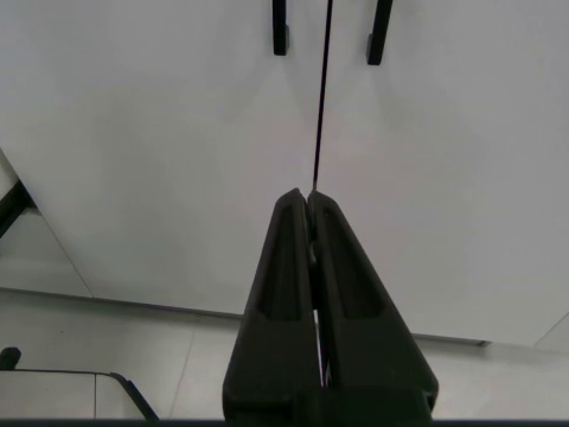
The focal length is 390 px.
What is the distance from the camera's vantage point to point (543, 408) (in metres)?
0.667

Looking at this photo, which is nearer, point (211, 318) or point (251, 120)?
point (251, 120)

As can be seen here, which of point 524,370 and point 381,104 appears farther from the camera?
point 524,370

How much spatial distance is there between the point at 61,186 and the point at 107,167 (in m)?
0.090

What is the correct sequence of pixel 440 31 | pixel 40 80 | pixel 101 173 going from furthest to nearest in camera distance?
pixel 101 173 > pixel 40 80 > pixel 440 31

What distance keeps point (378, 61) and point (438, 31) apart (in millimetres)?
52

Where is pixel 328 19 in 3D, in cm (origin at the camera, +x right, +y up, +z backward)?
(3.6, 15.6, -31.0)

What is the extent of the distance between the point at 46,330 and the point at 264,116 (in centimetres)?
65.9

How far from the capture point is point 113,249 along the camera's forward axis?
60.3 centimetres

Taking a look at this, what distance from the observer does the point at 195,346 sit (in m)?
0.726

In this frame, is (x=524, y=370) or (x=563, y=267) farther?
(x=524, y=370)

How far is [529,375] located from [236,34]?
76.1 centimetres

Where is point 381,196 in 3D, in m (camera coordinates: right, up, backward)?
(0.113, 0.020, -0.453)

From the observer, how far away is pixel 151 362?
0.708 meters

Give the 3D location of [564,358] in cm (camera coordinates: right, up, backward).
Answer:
(52.6, -27.3, -72.2)

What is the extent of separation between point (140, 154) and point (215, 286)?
287mm

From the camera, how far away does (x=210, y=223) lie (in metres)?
0.527

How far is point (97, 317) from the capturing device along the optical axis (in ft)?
2.503

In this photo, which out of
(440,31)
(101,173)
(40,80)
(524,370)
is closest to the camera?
(440,31)

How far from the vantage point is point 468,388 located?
0.685m

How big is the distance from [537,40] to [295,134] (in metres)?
0.219

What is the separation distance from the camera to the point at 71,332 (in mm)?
742

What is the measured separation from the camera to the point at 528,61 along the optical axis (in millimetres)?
318
